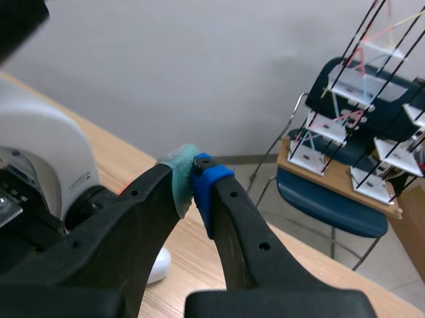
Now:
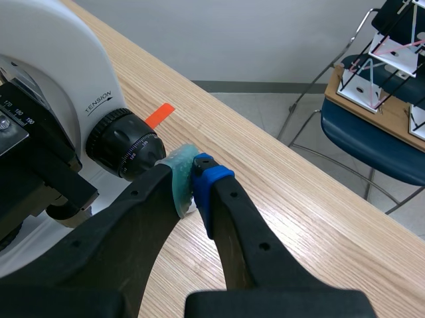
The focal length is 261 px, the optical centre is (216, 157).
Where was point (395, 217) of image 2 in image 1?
[363, 274]
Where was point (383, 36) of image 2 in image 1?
[314, 113]
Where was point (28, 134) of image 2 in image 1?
[22, 210]
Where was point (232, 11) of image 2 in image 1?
[189, 98]
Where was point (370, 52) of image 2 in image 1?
[307, 126]
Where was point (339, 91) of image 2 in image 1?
[289, 159]
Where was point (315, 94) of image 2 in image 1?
[270, 163]
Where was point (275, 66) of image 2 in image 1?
[232, 141]
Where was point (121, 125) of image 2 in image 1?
[98, 198]
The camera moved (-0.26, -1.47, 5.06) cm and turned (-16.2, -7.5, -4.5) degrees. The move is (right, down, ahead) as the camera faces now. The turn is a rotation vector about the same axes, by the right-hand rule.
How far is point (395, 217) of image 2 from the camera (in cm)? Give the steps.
Same point in image 1: (363, 274)
Lens distortion: small
Without the rotation = (363, 274) rotated by (16.2, 7.5, 4.5) degrees = (389, 211)
Disparity in x = 389 - 395 = -6 px, too small to triangulate
Depth by eye ≈ 131.4 cm
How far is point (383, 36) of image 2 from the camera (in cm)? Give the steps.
Same point in image 1: (314, 113)
Lens distortion: small
Without the rotation = (314, 113) rotated by (16.2, 7.5, 4.5) degrees = (374, 36)
Disparity in x = 374 - 383 = -9 px, too small to triangulate
Depth by eye ≈ 84.3 cm
